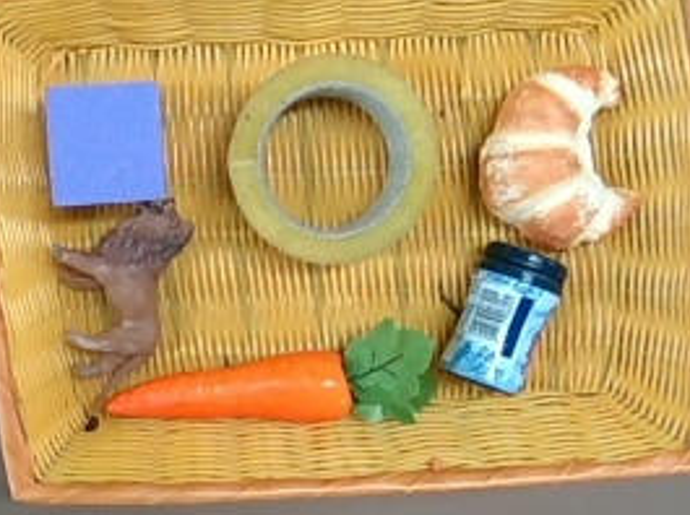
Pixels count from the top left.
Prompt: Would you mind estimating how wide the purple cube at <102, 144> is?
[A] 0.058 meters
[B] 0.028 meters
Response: A

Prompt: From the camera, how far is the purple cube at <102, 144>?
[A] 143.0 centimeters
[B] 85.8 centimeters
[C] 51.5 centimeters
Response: C

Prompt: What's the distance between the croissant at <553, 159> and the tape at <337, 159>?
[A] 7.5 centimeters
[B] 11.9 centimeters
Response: B

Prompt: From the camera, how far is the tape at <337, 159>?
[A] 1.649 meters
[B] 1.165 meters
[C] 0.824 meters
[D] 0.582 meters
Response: D

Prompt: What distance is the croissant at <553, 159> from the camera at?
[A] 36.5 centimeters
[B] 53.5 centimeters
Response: B

